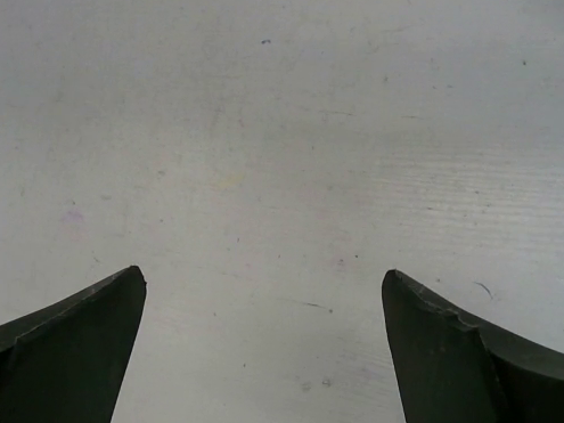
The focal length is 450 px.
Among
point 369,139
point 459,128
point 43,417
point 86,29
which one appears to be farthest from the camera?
point 86,29

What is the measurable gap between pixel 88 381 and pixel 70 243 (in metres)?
0.319

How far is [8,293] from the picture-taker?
1.365ft

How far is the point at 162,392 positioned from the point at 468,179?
272 millimetres

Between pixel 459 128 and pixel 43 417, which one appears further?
pixel 459 128

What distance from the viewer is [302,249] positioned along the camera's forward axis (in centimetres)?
31.0

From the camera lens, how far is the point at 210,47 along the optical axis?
35.5 centimetres

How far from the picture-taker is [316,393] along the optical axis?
0.296m

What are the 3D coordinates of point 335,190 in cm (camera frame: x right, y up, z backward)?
(3.6, 1.4, -30.5)

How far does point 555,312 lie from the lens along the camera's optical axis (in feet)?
0.817

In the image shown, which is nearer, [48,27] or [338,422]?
[338,422]

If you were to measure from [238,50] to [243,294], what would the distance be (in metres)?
0.184

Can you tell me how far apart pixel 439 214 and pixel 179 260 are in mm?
194

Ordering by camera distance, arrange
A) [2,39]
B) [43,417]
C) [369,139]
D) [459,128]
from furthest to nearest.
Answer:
1. [2,39]
2. [369,139]
3. [459,128]
4. [43,417]

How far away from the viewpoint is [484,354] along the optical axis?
0.079 metres

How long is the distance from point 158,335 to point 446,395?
293 millimetres

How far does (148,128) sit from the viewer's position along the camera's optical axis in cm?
37.1

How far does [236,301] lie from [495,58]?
23.4 centimetres

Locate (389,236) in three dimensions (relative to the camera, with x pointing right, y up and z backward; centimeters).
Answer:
(6.9, -1.6, -28.9)

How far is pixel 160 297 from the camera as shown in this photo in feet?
1.151

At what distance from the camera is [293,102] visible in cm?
32.4

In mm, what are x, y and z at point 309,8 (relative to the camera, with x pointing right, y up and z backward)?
(20, 146, -326)
